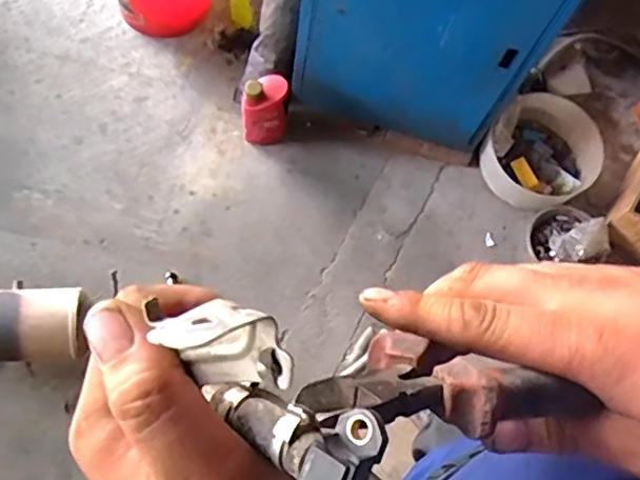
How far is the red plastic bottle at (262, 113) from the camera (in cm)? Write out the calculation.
Edge pixels: (267, 74), (261, 145)
Real span ≈ 16.7 cm
Span in the image = √((267 - 261)² + (145 - 74)²) = 71 px
Focal length ≈ 620 px
Depth = focal length × real span / span in the image = 620 × 16.7 / 71 = 145.8 cm
